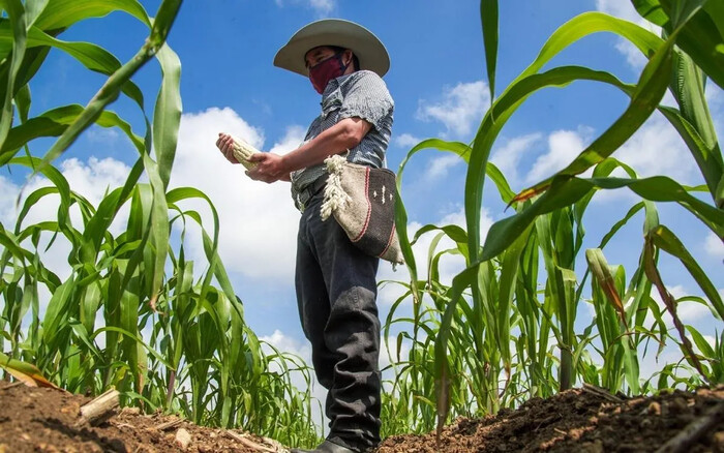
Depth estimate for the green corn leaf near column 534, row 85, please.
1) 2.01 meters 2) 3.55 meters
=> 1)
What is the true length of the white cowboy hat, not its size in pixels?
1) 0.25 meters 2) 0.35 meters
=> 2)
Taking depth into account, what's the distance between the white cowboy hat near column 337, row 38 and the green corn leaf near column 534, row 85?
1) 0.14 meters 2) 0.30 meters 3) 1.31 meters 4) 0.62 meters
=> 3)
